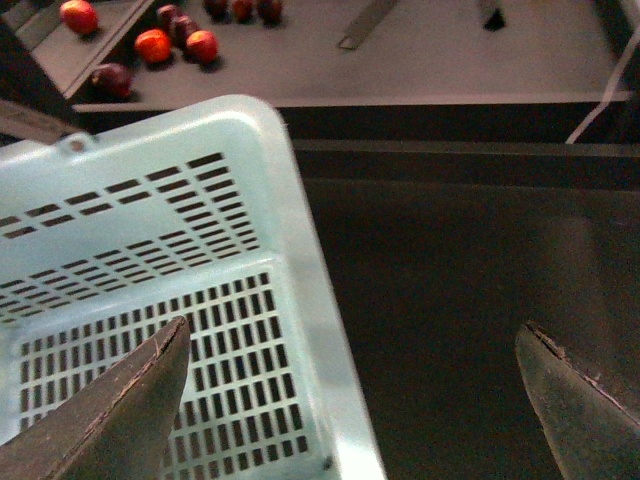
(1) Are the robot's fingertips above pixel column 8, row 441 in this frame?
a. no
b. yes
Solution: b
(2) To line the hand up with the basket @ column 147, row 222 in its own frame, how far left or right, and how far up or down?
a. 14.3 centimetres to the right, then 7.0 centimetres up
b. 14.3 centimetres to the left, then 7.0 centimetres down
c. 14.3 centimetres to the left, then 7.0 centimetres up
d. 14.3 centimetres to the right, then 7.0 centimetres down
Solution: b
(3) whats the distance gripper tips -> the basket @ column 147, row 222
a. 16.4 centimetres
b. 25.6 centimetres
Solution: b
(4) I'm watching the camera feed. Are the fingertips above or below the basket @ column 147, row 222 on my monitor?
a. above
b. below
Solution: b
